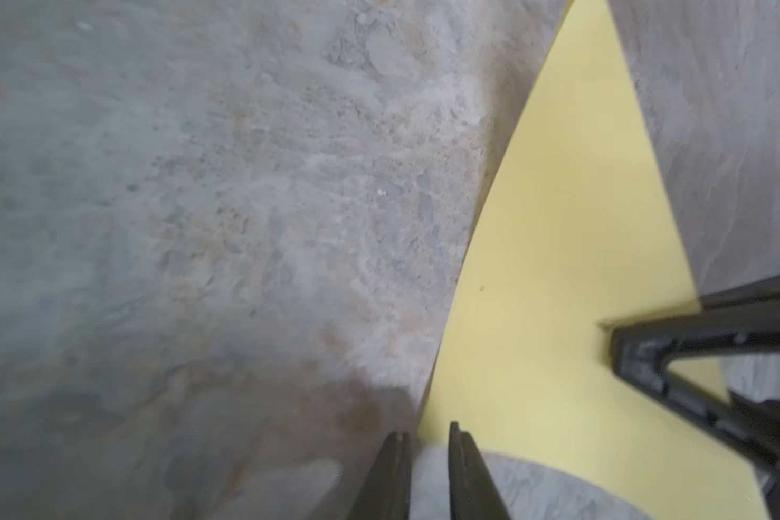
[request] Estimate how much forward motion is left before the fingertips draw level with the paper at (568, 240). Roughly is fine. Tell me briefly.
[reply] Approx. 5 centimetres.
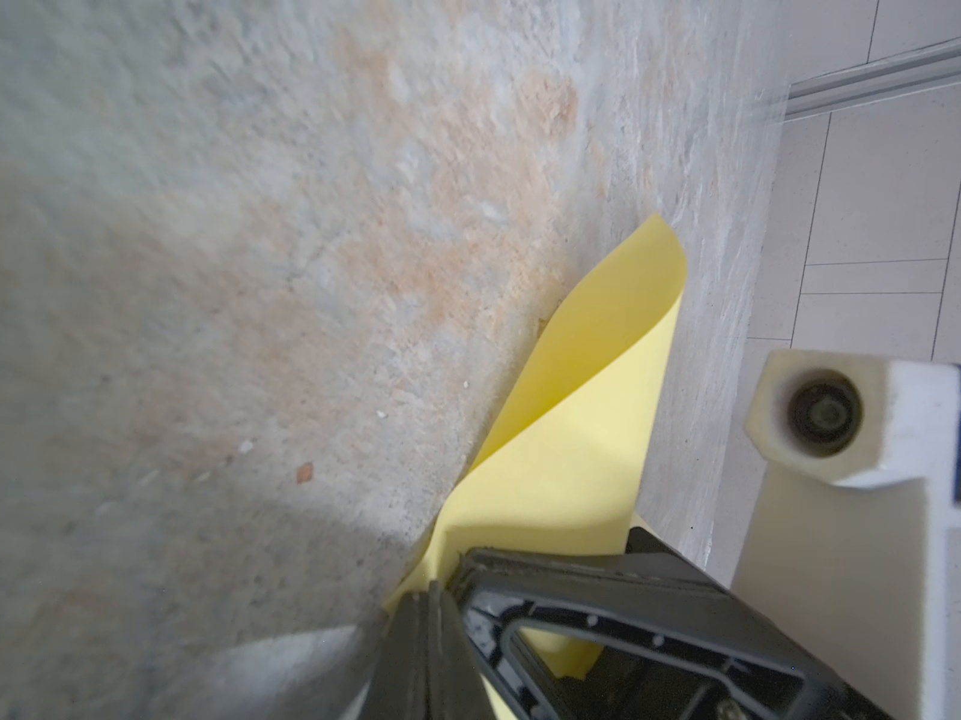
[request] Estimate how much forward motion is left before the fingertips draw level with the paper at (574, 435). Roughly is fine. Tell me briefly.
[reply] Approx. 2 centimetres.
